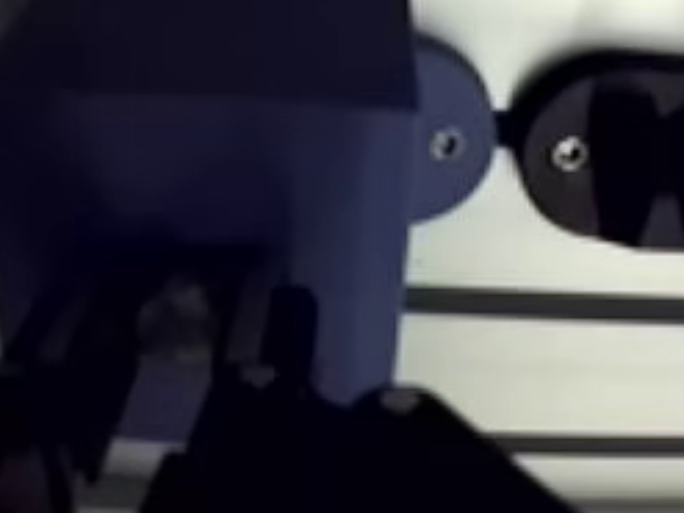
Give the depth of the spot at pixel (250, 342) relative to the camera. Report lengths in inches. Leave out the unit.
6.2
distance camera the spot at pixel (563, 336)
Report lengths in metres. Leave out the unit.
0.277
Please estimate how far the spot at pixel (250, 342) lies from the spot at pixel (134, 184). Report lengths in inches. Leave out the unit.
1.4
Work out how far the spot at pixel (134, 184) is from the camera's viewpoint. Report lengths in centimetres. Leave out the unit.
17.2
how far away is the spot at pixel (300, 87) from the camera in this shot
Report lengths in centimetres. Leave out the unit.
16.9
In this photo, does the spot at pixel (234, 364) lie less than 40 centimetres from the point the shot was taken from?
yes
